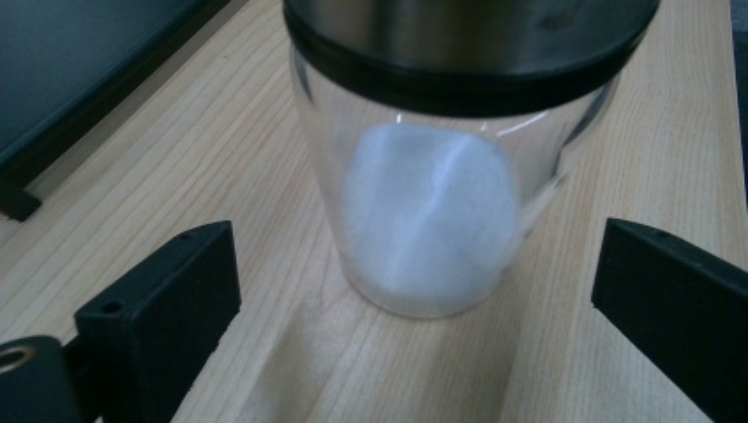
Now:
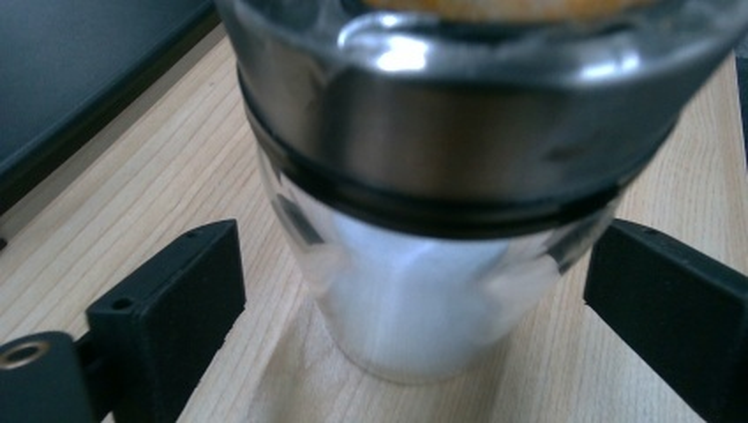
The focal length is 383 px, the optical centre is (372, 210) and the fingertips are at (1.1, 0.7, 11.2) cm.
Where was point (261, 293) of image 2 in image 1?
[280, 243]
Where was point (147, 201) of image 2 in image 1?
[169, 164]
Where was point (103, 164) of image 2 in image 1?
[126, 131]
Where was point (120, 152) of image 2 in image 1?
[142, 120]
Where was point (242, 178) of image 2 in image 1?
[259, 142]
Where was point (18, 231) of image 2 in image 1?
[51, 192]
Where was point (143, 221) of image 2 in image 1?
[166, 182]
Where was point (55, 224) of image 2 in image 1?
[85, 186]
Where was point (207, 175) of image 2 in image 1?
[225, 140]
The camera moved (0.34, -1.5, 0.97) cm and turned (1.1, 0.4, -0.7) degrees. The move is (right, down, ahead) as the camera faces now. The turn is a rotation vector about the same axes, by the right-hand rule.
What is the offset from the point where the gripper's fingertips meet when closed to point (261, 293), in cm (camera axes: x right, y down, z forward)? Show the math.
Same point in image 1: (280, 243)
Lens distortion: small
Without the rotation = (280, 243) rotated by (-1.1, -0.4, 0.7) degrees = (277, 249)
Parallax in y = 249 − 293 = -44 px
Pixels from centre = 249 − 210 = 39 px
Depth = (focal length × move down − pixels from centre × move ahead) / parallax = (383 × (-1.5) − 39 × 0.97) / (-44) = (-574.5 − 37.83) / (-44) = -612.33 / (-44) = 13.9 cm
Right of the camera = (x − centre x) × depth / focal length = (261 − 372) × 13.9 / 383 = -4.0 cm
Down from the camera = (y − centre y) × depth / focal length = (293 − 210) × 13.9 / 383 = 3.0 cm
From the fingertips = (right, down, depth) − fingertips = (-4.0, 3.0, 13.9) − (1.1, 0.7, 11.2) = (-5.1, 2.3, 2.7) cm
Between the fingers? no
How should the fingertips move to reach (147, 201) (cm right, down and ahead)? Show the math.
Same point in image 1: (169, 164)
Lens distortion: small
Without the rotation = (169, 164) rotated by (-1.1, -0.4, 0.7) degrees = (167, 169)
Parallax in y = 169 − 201 = -32 px
Pixels from centre = 169 − 210 = -41 px
Depth = (focal length × move down − pixels from centre × move ahead) / parallax = (383 × (-1.5) − (-41) × 0.97) / (-32) = (-574.5 − (-39.77)) / (-32) = -534.73 / (-32) = 16.7 cm
Right of the camera = (x − centre x) × depth / focal length = (147 − 372) × 16.7 / 383 = -9.8 cm
Down from the camera = (y − centre y) × depth / focal length = (201 − 210) × 16.7 / 383 = -0.4 cm
From the fingertips = (right, down, depth) − fingertips = (-9.8, -0.4, 16.7) − (1.1, 0.7, 11.2) = (-10.9, -1.1, 5.5) cm
Between the fingers? no
